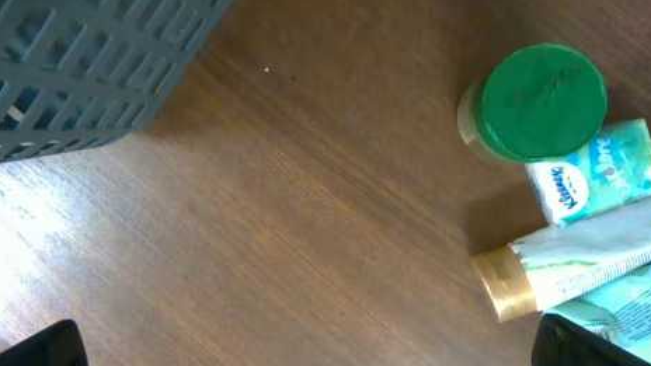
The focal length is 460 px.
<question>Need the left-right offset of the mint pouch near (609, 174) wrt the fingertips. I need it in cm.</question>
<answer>Right 19.4 cm</answer>
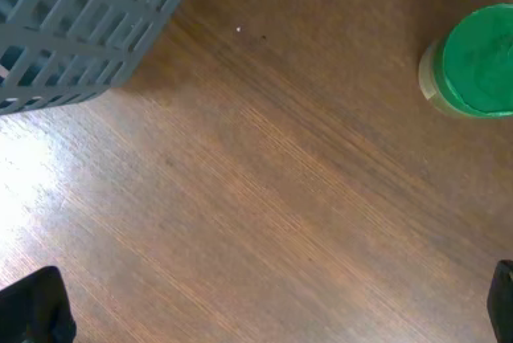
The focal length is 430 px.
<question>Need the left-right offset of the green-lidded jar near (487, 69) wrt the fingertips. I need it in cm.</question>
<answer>Right 12.1 cm</answer>
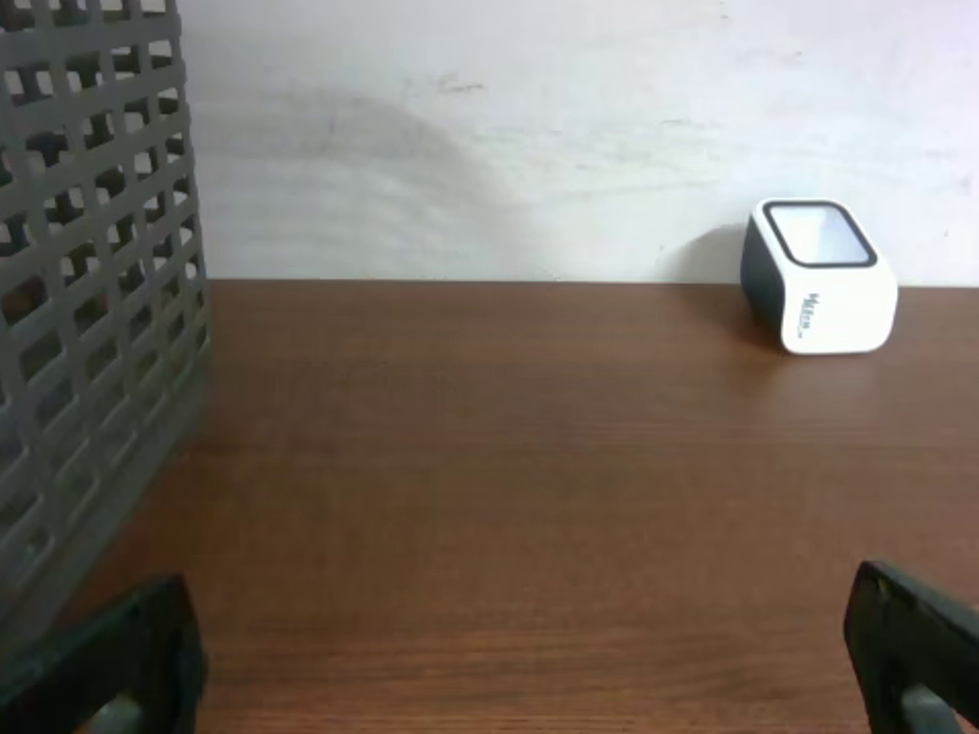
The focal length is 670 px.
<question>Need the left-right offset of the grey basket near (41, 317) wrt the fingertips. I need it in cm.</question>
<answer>Left 18.0 cm</answer>
